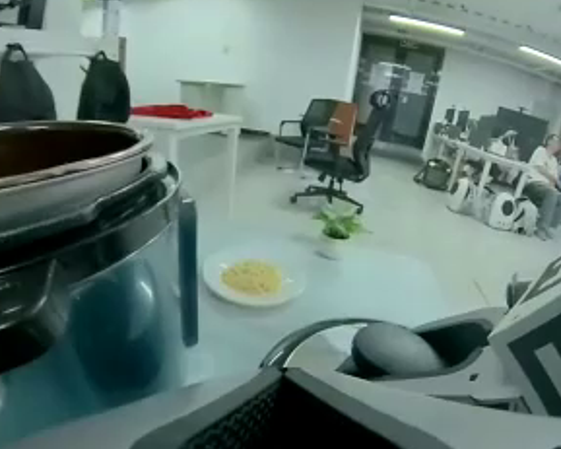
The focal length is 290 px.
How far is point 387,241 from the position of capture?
226.2cm

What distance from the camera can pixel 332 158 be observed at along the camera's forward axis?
2.49 metres

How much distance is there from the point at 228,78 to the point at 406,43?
318.1cm

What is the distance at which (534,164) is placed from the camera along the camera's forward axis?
2924 mm

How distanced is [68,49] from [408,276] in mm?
891

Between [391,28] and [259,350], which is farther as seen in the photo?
[391,28]

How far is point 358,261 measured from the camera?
0.52 meters

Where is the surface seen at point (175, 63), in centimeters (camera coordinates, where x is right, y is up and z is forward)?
(-162.7, 251.4, 409.4)

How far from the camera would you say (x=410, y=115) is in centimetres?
483.8

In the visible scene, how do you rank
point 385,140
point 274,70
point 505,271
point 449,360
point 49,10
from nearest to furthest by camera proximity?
1. point 449,360
2. point 49,10
3. point 505,271
4. point 274,70
5. point 385,140

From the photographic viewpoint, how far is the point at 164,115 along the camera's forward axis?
1350 millimetres

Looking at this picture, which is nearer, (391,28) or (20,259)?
(20,259)

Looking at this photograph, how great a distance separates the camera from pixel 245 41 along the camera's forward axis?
3904 millimetres

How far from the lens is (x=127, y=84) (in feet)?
2.23

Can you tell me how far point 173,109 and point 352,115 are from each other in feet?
9.02

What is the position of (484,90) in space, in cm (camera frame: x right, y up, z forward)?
(360.4, 235.9, 433.7)

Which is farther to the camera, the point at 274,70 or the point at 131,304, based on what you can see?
the point at 274,70

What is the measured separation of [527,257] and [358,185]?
79.39 inches

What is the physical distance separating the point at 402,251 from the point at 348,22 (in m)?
3.44

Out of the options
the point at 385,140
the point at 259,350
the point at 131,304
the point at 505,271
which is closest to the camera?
the point at 131,304

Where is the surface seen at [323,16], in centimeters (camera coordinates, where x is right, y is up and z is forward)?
(61.5, 296.2, 365.6)

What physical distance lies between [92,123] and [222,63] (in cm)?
452.6

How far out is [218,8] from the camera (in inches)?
148.54
